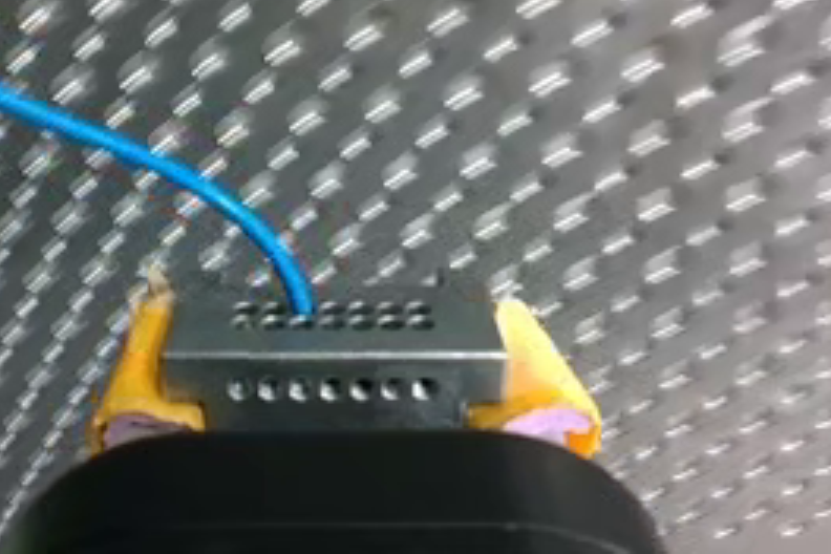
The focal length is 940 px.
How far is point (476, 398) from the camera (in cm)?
11.5
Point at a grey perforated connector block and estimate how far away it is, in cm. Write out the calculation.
Pixel: (379, 363)
Opposite edges: (165, 353), (504, 361)
Apparent span = sqrt((504 - 165)^2 + (361 - 353)^2) = 339 px
Real span: about 4.1 cm
Distance from the camera = focal length * real span / apparent span = 940 * 4.1 / 339 = 11.4 cm
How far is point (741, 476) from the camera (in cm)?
28.8
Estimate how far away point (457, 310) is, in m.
0.122
